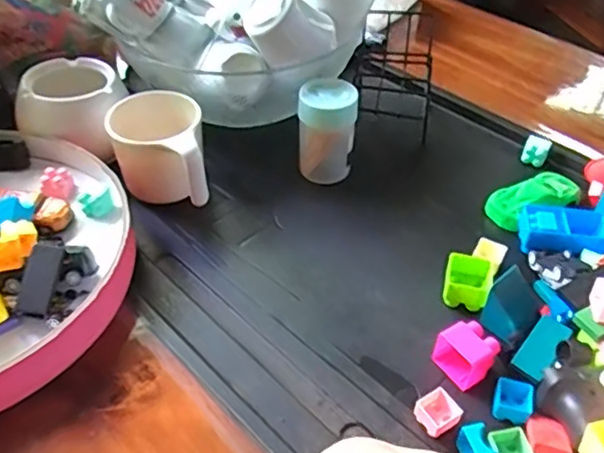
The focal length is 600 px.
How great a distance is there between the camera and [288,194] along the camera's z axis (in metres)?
0.538

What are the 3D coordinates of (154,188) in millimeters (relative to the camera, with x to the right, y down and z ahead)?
(-123, -32, 497)

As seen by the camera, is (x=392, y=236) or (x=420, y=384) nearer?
(x=420, y=384)

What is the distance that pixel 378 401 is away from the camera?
1.271 feet

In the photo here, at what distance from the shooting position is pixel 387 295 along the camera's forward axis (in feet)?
1.493

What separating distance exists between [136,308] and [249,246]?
10.6cm

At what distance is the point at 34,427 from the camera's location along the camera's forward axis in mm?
349

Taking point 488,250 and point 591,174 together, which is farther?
point 591,174

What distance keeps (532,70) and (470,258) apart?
0.333 metres

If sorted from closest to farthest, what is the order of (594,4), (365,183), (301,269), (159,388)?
(159,388) → (301,269) → (365,183) → (594,4)

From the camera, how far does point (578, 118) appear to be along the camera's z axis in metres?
0.614

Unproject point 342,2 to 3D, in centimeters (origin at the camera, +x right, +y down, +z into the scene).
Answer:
(3.6, -20.0, 53.7)

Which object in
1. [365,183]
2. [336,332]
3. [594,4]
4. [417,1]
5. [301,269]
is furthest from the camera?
[594,4]

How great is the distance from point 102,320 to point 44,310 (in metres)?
0.036

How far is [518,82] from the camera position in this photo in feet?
2.137

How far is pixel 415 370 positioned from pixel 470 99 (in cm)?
32.9

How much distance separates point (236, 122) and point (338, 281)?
0.180 meters

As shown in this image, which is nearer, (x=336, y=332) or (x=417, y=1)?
(x=336, y=332)

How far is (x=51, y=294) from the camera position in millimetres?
380

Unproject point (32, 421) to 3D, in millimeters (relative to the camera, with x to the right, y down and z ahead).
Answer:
(-160, 115, 352)

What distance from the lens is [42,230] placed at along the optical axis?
0.440 meters

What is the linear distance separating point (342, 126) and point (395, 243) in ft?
0.357

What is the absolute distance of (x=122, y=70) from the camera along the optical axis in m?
0.626
